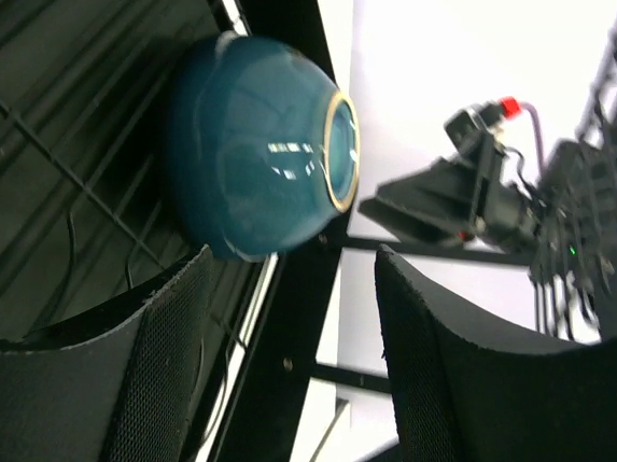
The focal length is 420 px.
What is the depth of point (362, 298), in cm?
73.4
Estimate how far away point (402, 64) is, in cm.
67.3
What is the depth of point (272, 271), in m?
0.31
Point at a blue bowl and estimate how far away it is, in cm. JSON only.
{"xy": [261, 154], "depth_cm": 18.3}
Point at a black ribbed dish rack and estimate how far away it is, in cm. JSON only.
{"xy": [76, 33], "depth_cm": 17.6}
